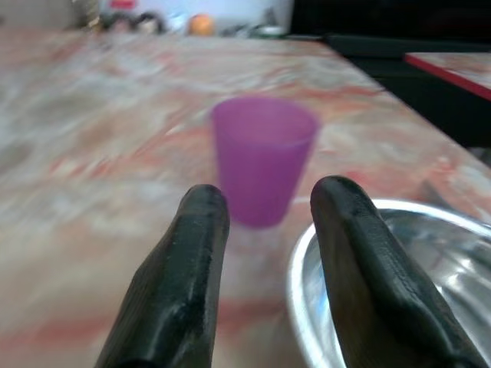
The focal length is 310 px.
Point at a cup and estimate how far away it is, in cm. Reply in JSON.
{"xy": [253, 179], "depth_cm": 20.1}
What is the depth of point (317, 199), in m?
0.100
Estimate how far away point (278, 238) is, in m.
0.234
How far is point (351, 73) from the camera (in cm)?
60.2
